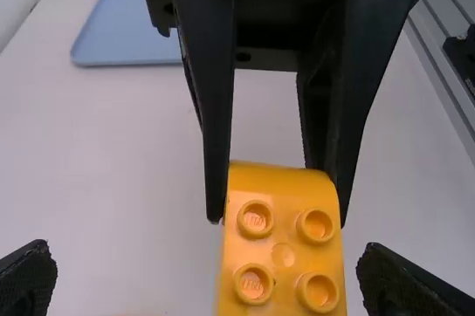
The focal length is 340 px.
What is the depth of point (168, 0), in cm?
12.9
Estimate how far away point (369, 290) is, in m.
0.089
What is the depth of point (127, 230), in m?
0.351
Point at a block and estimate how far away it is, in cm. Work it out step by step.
Location: (283, 255)
Edge pixels: (222, 252), (341, 252)
Apparent span = 341 - 222 = 119 px
Physical span ~ 3.1 cm
Distance = focal length * physical span / apparent span = 340 * 3.1 / 119 = 8.9 cm
